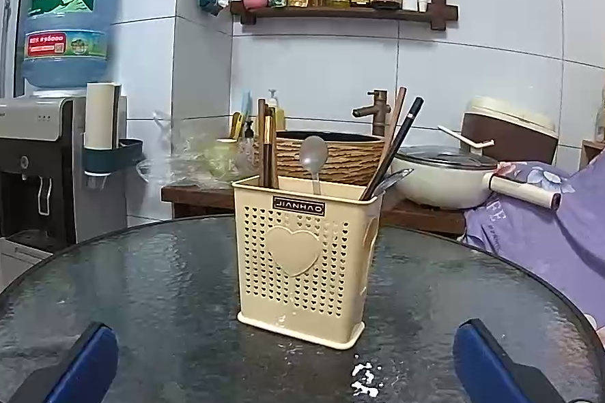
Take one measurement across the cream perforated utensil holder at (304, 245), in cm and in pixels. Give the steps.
Actual size ≈ 16.9 cm
Edges: (289, 335), (308, 180)
Size in pixels = √((308 - 289)² + (335 - 180)²) = 156 px
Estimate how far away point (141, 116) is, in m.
1.176
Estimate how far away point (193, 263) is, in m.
0.623
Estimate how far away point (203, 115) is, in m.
1.342
